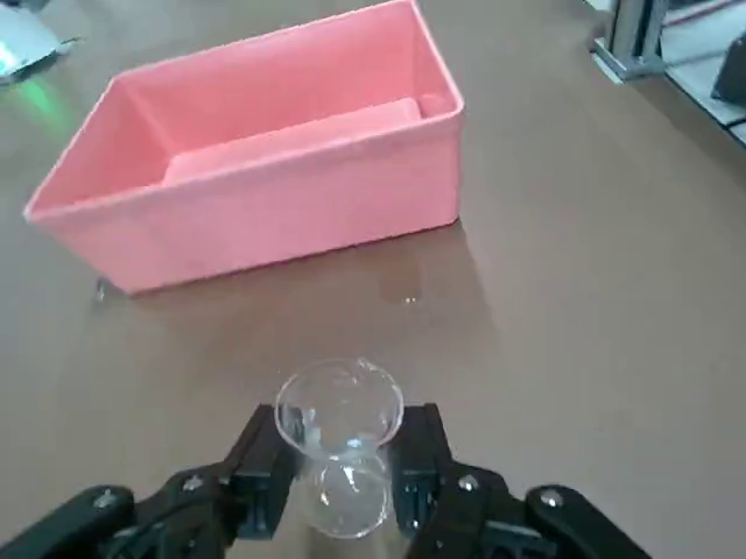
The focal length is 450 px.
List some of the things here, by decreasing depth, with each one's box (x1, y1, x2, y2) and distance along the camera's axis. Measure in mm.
pink rectangular bin: [24, 0, 463, 292]; 501 mm
metal bracket: [592, 0, 669, 82]; 462 mm

